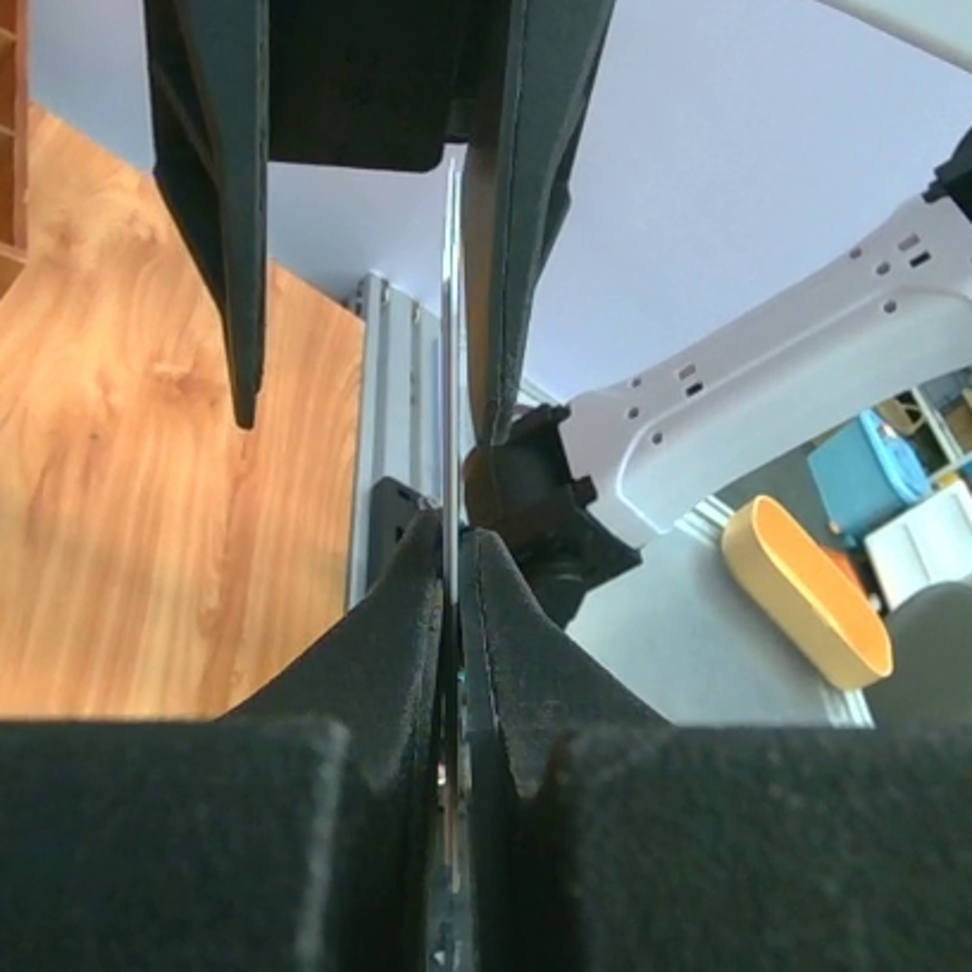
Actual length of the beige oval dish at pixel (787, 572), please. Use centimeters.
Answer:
19.2
